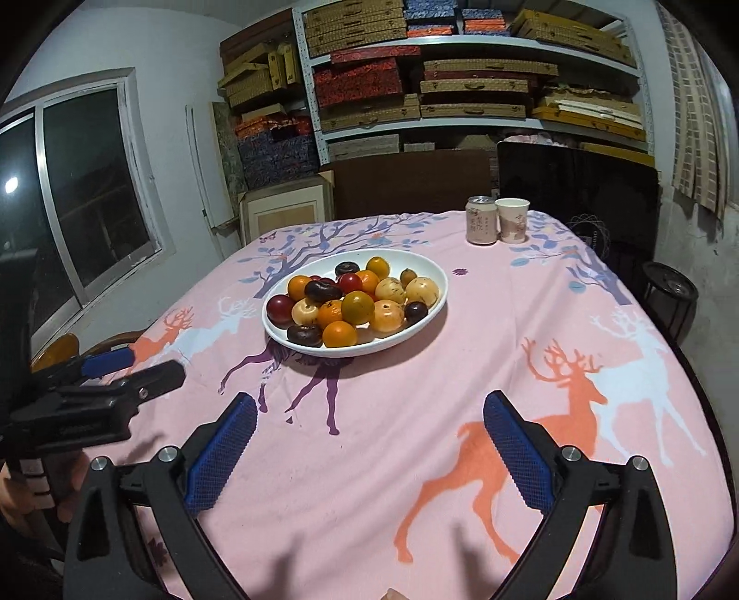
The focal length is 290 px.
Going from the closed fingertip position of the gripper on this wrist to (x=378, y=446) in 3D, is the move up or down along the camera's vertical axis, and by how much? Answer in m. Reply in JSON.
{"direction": "down", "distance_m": 0.075}

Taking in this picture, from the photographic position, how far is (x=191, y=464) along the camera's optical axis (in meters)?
0.063

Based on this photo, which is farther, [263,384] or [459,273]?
[459,273]

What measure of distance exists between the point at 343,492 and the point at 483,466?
111mm

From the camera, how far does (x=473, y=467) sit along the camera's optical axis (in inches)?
7.45

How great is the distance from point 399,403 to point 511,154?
1.296m

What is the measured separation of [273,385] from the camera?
302mm

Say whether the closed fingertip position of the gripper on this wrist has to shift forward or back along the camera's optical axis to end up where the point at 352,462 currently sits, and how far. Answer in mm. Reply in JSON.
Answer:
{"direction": "forward", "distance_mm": 84}

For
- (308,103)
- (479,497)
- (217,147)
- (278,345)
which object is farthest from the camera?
(217,147)

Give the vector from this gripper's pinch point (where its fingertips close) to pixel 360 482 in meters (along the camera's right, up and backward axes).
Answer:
(-0.010, -0.095, -0.066)

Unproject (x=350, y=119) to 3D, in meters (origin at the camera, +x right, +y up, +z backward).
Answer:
(-0.108, 1.014, -1.222)

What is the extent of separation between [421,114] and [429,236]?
98.3 cm

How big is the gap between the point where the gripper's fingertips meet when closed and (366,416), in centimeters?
13.6

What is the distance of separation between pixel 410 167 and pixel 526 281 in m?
1.138

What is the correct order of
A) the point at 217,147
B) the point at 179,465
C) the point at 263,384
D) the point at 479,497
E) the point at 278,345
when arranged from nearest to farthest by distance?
1. the point at 179,465
2. the point at 479,497
3. the point at 263,384
4. the point at 278,345
5. the point at 217,147

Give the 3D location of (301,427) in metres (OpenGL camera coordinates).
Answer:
(-0.067, -0.108, -0.251)

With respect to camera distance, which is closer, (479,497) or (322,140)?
(479,497)

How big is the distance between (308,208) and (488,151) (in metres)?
1.001

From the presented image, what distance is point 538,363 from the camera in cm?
26.3

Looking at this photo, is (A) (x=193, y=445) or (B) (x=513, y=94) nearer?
(A) (x=193, y=445)

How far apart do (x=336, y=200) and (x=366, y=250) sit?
1114 mm

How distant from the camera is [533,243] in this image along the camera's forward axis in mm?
499

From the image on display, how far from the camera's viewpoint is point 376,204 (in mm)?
1420

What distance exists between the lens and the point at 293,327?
1.084 feet

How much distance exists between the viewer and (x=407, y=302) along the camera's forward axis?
36.5 cm

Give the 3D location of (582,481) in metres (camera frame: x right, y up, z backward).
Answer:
(0.056, -0.045, -0.050)

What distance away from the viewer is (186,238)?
4.286 ft
